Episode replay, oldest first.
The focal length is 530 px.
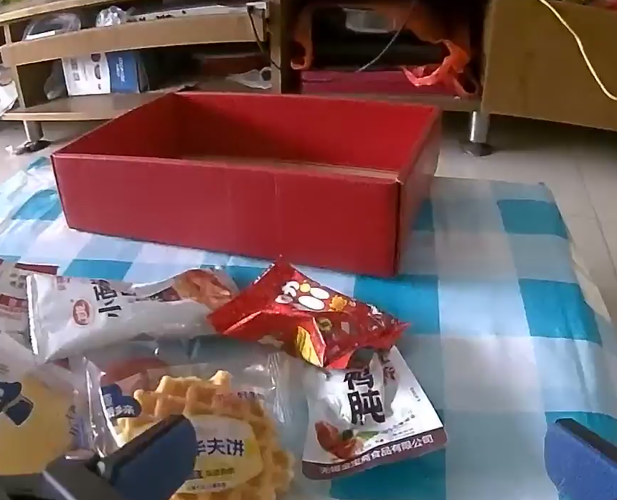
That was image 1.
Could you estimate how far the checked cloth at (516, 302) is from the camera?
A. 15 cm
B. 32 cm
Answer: B
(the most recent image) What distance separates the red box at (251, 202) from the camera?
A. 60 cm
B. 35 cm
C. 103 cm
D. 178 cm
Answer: B
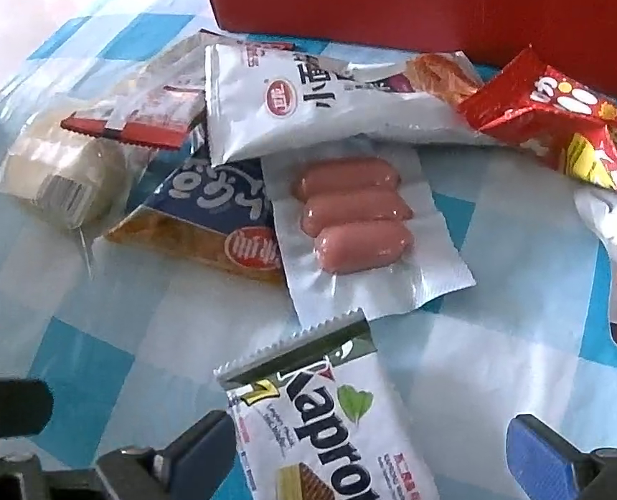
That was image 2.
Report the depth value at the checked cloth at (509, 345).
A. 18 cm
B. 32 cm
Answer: A
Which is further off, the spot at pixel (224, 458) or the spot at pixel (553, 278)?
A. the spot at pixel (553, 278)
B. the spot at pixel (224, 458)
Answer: A
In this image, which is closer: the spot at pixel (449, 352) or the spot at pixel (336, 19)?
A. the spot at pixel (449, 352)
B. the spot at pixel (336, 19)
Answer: A
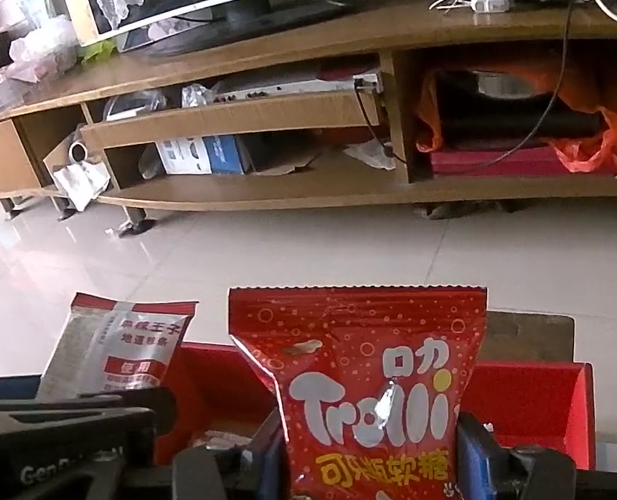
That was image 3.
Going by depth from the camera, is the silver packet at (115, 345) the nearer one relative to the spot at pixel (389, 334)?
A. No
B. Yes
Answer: A
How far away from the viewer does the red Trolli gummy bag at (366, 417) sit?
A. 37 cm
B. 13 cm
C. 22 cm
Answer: B
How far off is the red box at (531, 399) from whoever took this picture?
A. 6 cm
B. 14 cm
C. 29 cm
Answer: C
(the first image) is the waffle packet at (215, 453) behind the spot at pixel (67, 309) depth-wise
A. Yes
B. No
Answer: B
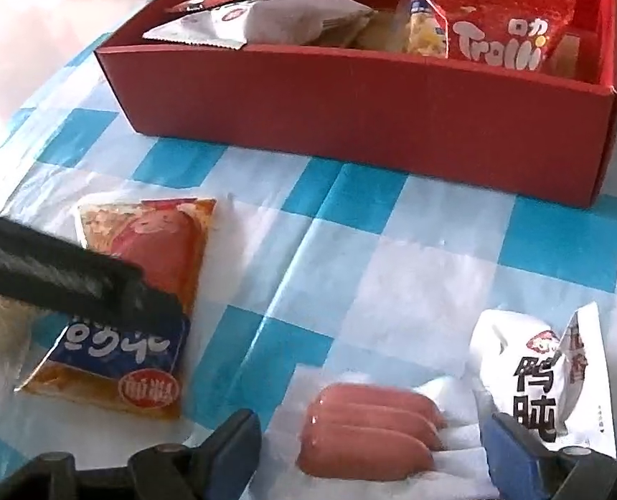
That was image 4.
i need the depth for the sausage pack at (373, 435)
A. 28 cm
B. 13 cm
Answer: B
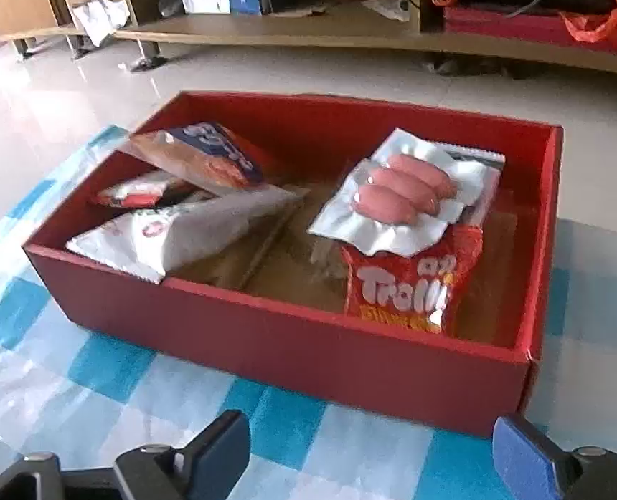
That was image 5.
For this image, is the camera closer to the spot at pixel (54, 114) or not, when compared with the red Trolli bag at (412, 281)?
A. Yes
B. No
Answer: B
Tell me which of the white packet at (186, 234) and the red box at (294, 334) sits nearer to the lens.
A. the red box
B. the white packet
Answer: A
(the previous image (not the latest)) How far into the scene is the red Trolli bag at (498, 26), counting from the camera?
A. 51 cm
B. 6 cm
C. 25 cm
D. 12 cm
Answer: C
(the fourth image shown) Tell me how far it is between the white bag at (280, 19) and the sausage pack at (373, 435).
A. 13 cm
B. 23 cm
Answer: B
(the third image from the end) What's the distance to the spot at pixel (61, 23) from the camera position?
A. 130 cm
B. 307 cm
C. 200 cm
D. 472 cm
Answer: A
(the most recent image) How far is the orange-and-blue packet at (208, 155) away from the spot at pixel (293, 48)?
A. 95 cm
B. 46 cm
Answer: A
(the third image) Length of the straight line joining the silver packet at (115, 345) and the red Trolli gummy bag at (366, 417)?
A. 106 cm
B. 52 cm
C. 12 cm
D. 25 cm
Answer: C
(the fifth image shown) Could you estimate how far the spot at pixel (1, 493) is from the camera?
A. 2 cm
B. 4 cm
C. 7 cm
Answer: C
